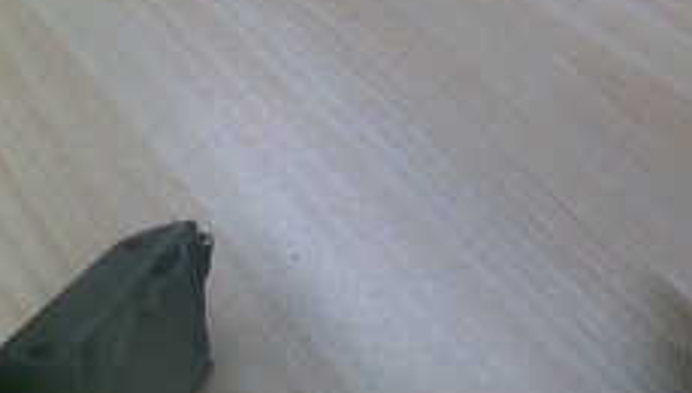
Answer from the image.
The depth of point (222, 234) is 118 millimetres.
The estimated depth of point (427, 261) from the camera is 112 millimetres.
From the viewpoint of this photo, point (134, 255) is 81 millimetres away.
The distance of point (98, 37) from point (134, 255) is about 80 millimetres.
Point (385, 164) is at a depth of 123 millimetres.
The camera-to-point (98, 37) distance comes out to 144 millimetres.
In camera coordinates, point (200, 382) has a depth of 103 millimetres.
